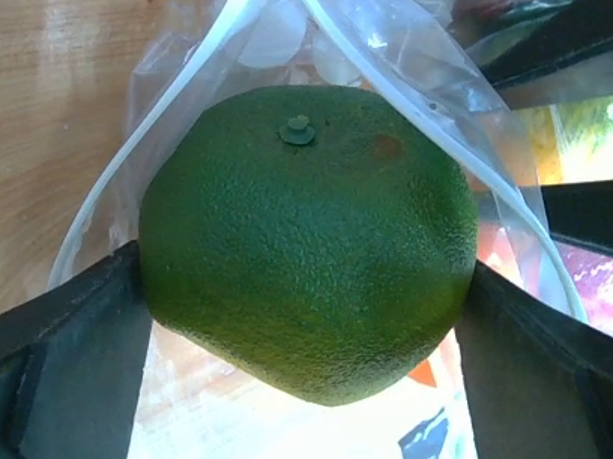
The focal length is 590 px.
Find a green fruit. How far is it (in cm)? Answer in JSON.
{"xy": [307, 246], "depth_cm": 10.6}
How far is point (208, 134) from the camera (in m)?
0.118
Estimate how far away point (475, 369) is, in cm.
12.2
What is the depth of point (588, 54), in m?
0.136
